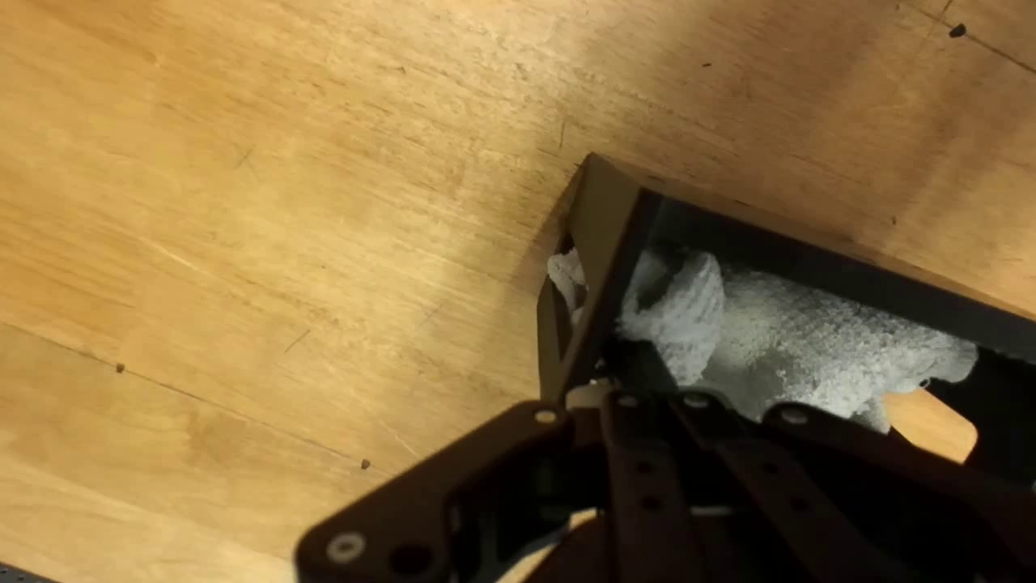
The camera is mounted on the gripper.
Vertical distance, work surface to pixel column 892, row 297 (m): 0.14
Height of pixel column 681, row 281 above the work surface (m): 0.12
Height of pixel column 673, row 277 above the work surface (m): 0.12
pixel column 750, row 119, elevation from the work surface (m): 0.00
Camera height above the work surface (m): 0.28
